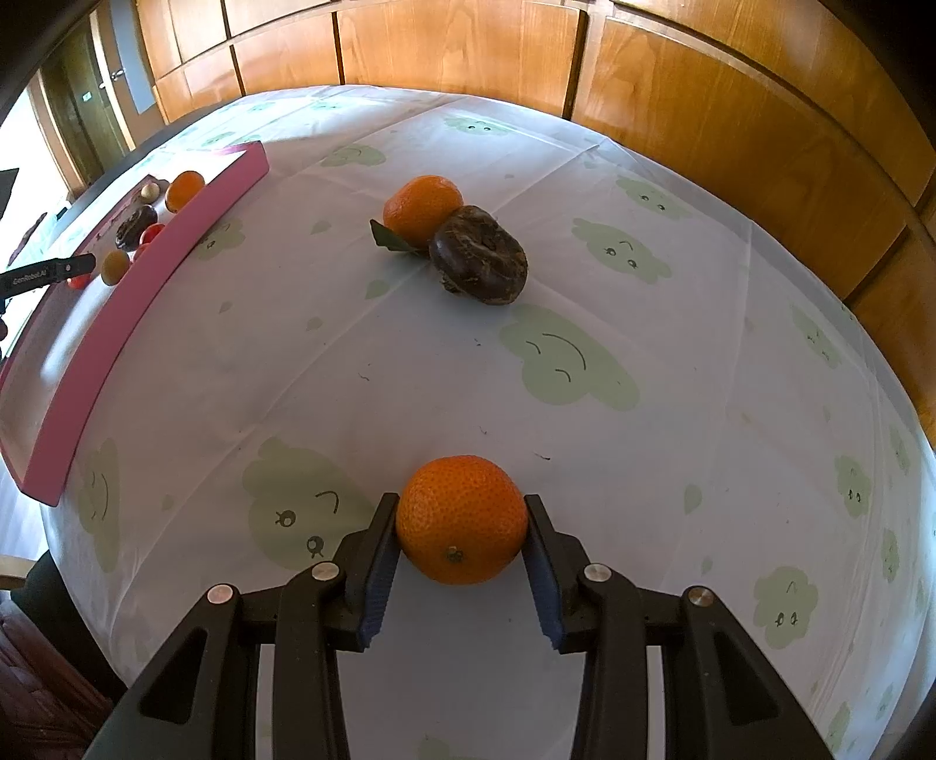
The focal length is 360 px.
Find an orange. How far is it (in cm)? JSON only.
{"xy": [460, 513], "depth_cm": 9.2}
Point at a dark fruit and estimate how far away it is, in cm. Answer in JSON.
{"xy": [475, 254], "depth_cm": 13.8}
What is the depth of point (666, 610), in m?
0.064
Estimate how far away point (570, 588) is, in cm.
7.0
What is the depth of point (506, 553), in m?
0.093
